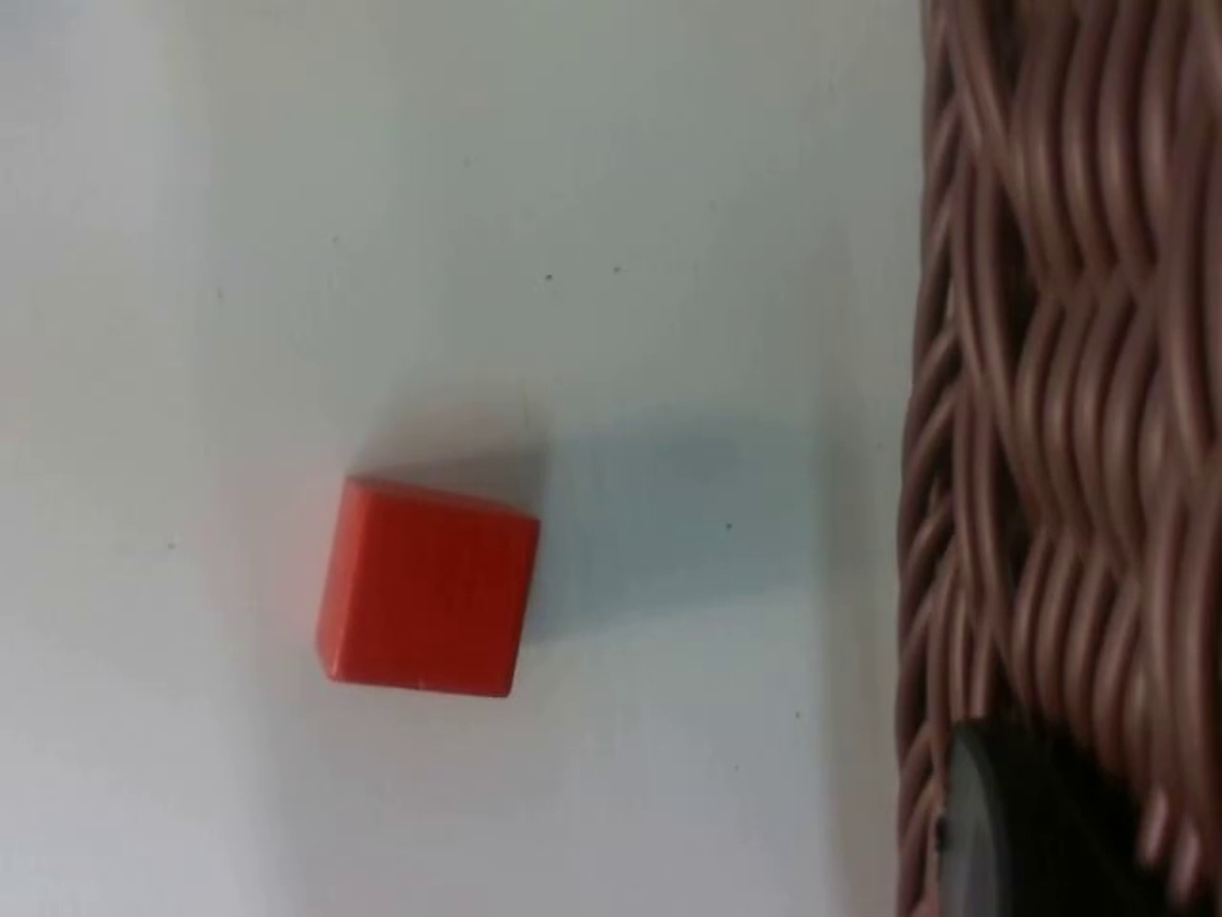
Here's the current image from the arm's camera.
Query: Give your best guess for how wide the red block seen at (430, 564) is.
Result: ~3.2 centimeters
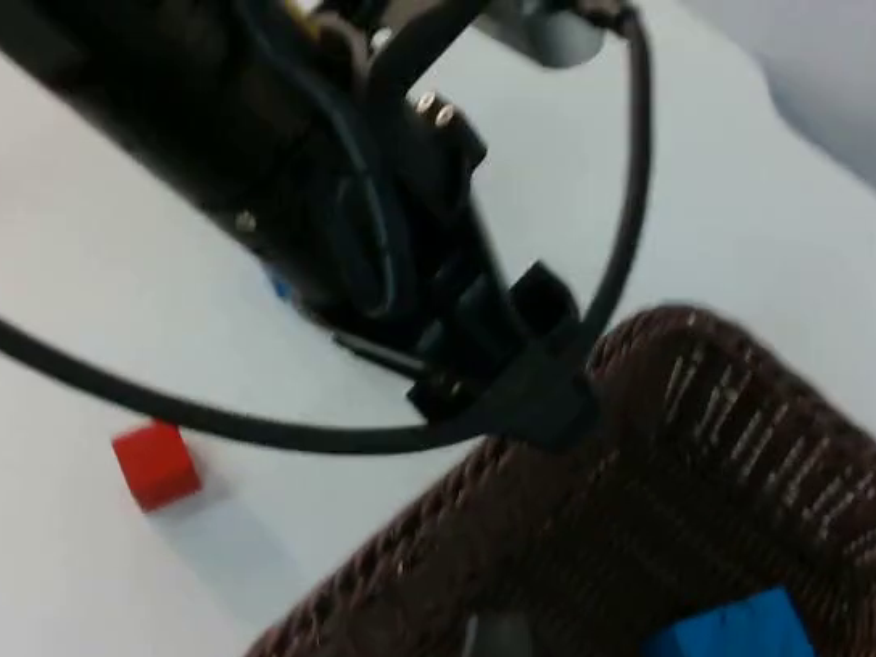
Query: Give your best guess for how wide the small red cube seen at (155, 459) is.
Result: ~2.9 centimeters
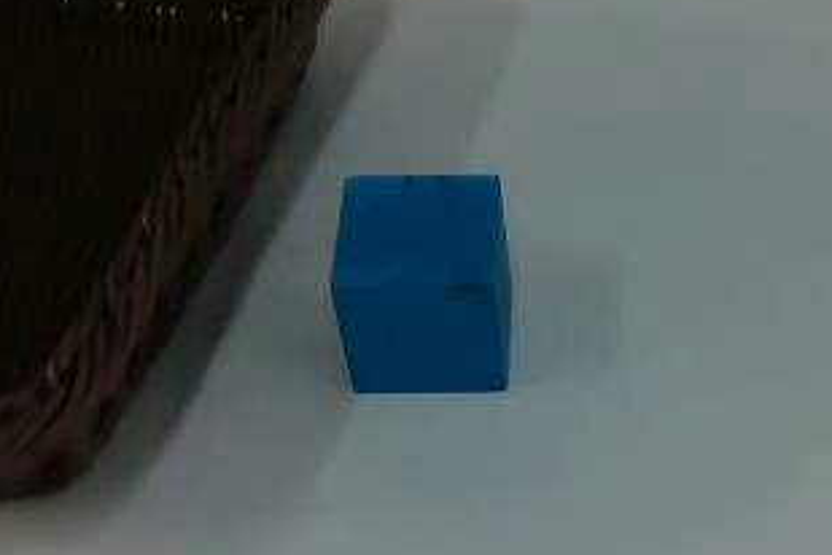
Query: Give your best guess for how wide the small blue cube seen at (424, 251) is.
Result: ~5.1 centimeters
